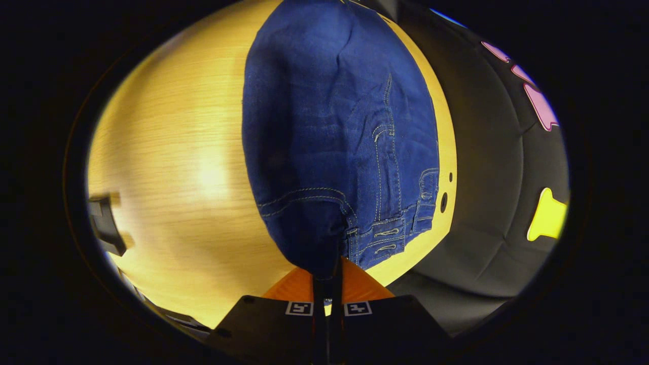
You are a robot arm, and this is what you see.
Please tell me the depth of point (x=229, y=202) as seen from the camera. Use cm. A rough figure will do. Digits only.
11
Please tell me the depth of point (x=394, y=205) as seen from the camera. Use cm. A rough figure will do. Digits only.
20
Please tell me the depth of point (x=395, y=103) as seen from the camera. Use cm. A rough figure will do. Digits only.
19
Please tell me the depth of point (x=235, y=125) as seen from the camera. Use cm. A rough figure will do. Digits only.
10
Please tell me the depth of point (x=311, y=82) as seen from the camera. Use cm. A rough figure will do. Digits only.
12
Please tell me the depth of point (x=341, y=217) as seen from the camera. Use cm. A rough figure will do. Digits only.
15
